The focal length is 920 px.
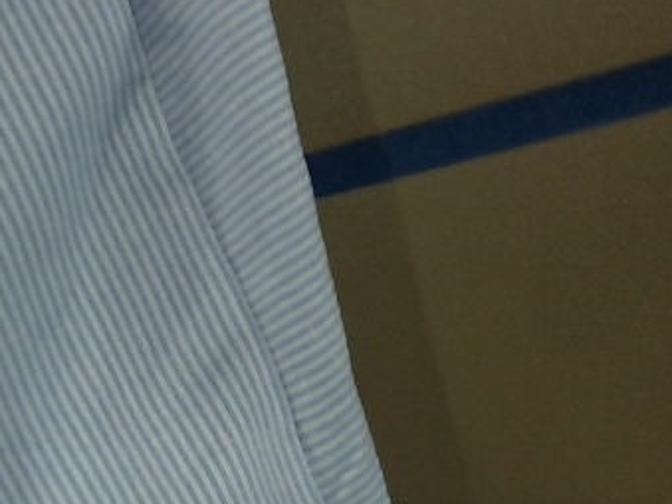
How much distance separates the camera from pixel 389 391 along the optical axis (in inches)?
7.66

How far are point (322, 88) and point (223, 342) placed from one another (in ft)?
0.184

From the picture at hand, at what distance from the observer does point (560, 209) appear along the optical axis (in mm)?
186

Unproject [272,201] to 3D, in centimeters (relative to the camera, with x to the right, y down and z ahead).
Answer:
(-1.3, -1.0, 18.5)

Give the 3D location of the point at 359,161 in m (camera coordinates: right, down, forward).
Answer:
(0.005, -0.018, 0.189)

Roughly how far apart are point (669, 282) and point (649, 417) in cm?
2.7

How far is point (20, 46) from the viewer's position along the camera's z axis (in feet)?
0.555

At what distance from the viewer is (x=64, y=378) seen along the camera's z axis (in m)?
0.181

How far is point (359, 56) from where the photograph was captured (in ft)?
0.612

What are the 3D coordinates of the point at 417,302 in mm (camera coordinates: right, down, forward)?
(16, 10, 192)

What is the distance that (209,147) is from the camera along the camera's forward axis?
7.29 inches

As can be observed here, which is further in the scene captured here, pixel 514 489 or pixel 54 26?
pixel 514 489

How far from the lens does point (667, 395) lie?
0.188 metres

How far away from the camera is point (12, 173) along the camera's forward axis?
17.0cm

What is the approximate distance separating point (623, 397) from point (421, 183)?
5.8 cm

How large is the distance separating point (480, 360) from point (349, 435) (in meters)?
0.031

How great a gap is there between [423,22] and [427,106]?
0.054 ft

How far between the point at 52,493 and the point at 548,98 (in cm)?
12.6

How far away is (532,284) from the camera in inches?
7.42
